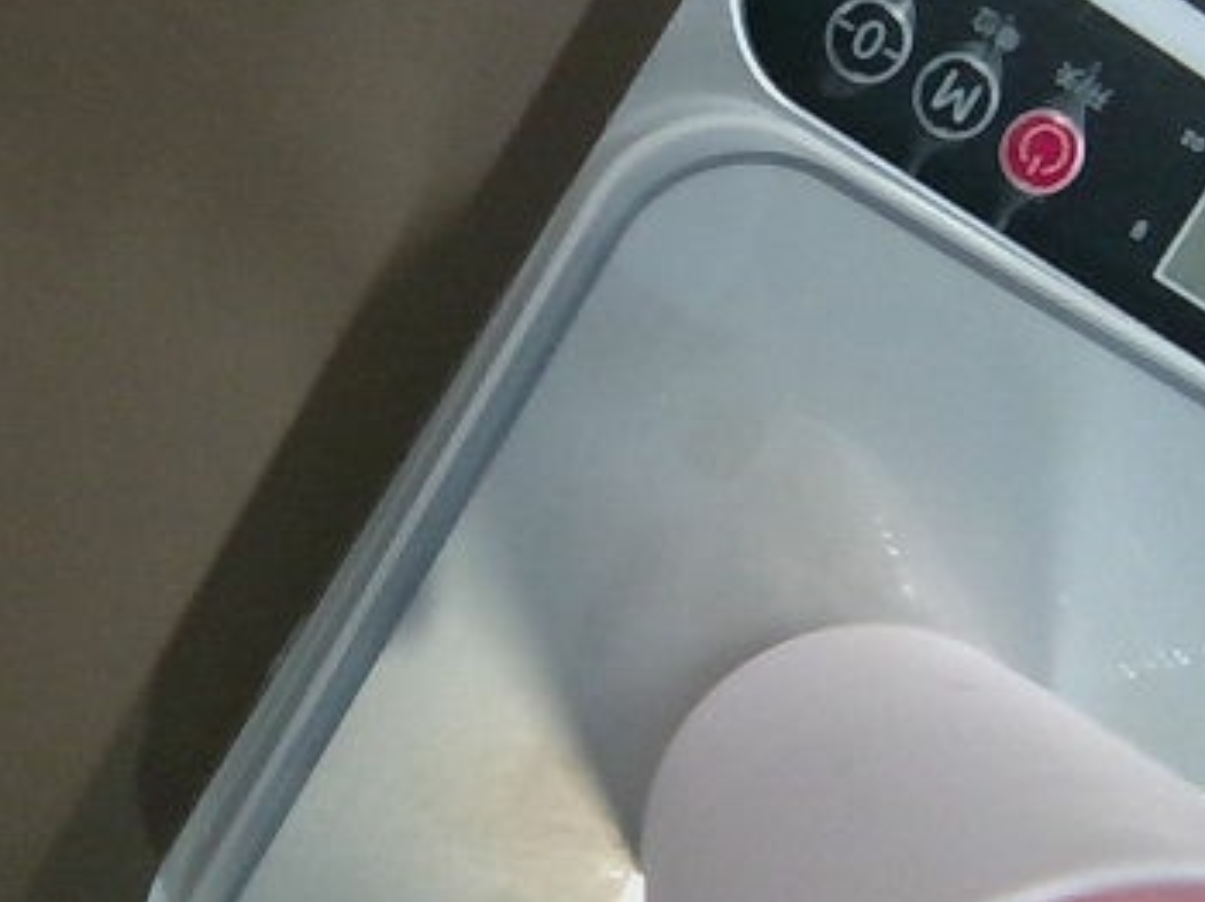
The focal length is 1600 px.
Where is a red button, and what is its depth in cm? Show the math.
Position in the image: (1044, 149)
Endpoints: (1012, 182), (1073, 121)
Size in pixels = sqrt((1073 - 1012)**2 + (182 - 121)**2) = 86 px
True size ~ 1.2 cm
Distance from the camera = focal length * true size / size in pixels = 1600 * 1.2 / 86 = 22.3 cm
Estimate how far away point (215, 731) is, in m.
0.240
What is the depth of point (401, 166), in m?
0.231
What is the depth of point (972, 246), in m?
0.205
